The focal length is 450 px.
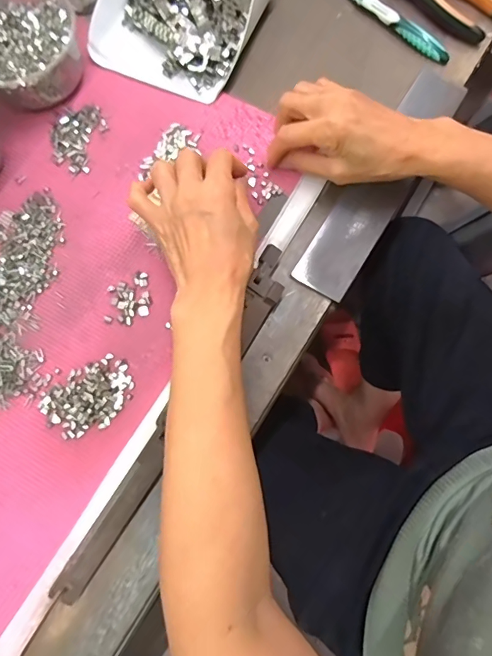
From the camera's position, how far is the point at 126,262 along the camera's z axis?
401mm

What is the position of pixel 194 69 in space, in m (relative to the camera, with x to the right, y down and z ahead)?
(-0.050, -0.250, 0.414)

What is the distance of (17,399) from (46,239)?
0.141 m

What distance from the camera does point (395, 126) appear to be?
336 millimetres

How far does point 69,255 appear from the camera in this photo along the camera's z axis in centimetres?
40.6

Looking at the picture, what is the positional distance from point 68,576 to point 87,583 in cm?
1.7

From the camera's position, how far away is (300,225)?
0.399 m

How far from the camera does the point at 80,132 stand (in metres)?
0.424

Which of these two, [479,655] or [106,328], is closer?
[479,655]

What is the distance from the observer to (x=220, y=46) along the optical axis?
405mm

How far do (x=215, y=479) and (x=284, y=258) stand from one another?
0.650ft

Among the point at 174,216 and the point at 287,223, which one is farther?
the point at 287,223

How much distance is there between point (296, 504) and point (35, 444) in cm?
30.1

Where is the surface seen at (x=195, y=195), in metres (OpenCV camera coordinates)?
(-0.036, -0.097, 0.319)

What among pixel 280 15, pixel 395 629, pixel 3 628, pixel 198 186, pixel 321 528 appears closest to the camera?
pixel 198 186

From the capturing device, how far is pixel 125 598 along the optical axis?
36.8cm

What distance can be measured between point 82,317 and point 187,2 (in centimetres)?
31.2

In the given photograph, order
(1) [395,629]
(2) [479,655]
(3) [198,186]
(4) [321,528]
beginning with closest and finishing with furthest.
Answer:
(2) [479,655] → (3) [198,186] → (1) [395,629] → (4) [321,528]

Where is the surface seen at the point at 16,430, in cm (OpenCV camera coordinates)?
(-18.7, 8.2, 38.1)

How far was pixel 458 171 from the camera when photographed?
332mm

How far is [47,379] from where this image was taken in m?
0.387

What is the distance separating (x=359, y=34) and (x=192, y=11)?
171 millimetres
